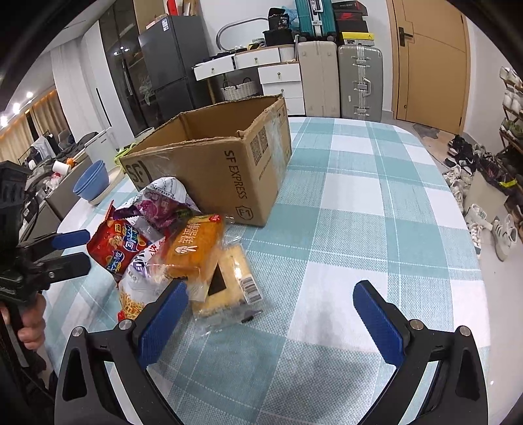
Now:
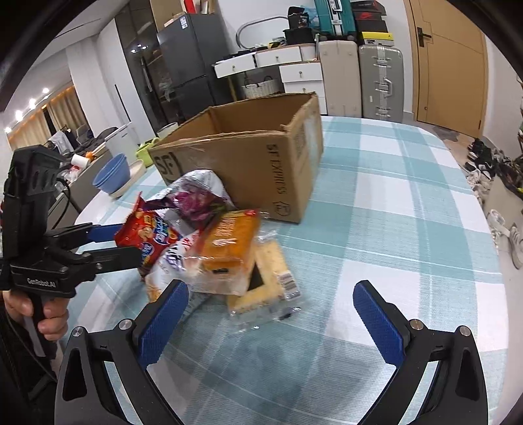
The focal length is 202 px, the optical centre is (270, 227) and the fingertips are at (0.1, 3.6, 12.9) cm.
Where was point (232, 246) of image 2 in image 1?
[192, 253]
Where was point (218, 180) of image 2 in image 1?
[181, 187]
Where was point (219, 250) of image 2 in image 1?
[181, 257]
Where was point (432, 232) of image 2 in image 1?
[403, 231]
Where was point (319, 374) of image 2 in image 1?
[292, 377]
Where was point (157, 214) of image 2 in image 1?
[128, 222]
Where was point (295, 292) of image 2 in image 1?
[256, 295]
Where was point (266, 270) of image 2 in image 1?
[228, 274]
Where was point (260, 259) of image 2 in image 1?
[223, 263]
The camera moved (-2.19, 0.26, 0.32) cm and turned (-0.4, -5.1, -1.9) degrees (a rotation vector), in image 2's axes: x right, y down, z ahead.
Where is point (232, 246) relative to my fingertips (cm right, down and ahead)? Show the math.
Same point in image 1: (192, 253)
Lens distortion: too large to triangulate
Depth ≈ 17.6 cm
Right of the camera = (x - centre x) * depth / focal length = (232 - 270) * 17.6 / 202 = -3.3 cm
Down from the camera = (y - centre y) * depth / focal length = (246 - 227) * 17.6 / 202 = 1.7 cm
From the fingertips = (right, down, depth) - fingertips = (-3.3, 1.7, 17.6) - (0.1, 3.6, 12.9) = (-3.4, -1.9, 4.7) cm
Between the fingers? no
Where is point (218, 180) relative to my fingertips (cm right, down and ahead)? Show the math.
Same point in image 1: (181, 187)
Lens distortion: too large to triangulate
Depth ≈ 21.5 cm
Right of the camera ≈ -5.8 cm
Down from the camera ≈ -5.3 cm
From the fingertips = (right, down, depth) - fingertips = (-5.8, -5.3, 21.5) - (0.1, 3.6, 12.9) = (-5.9, -8.9, 8.6) cm
Between the fingers? no
